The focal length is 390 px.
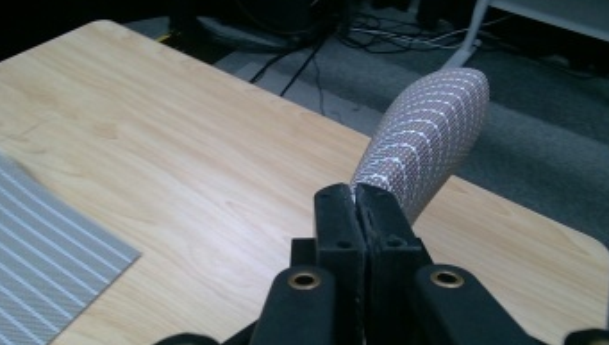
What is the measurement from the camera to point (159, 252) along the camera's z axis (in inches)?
14.77

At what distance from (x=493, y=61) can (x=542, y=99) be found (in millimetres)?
316

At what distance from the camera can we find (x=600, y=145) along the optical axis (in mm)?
1507

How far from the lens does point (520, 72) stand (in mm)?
1847

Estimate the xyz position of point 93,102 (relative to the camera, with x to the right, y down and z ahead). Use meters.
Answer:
(-0.276, -0.091, 0.521)

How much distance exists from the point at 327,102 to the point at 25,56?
3.790 feet

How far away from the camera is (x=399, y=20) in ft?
6.992

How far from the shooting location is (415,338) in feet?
0.243

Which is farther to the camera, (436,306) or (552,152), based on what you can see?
(552,152)

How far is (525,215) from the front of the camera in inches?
16.71

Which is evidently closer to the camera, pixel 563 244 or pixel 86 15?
pixel 563 244

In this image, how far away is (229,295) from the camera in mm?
349

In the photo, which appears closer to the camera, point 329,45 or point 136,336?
point 136,336

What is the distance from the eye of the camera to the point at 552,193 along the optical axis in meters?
1.324

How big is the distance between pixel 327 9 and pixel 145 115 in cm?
158.1

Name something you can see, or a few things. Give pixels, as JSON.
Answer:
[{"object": "mat", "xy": [425, 134]}]

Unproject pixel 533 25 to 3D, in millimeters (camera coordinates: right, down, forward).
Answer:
(1130, -723, 1896)

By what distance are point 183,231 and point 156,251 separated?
0.103 feet
